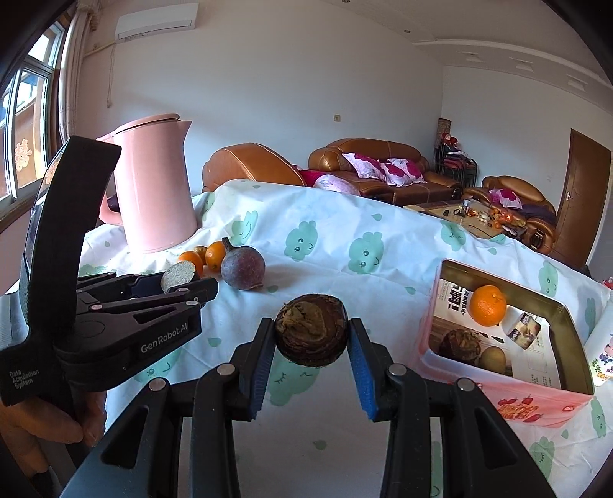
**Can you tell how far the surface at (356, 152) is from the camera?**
2495 mm.

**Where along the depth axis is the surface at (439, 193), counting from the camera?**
2617 mm.

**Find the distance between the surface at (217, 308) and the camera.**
227 mm.

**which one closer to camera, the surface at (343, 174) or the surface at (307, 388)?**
The surface at (307, 388).

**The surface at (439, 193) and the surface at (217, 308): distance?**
3130 mm.

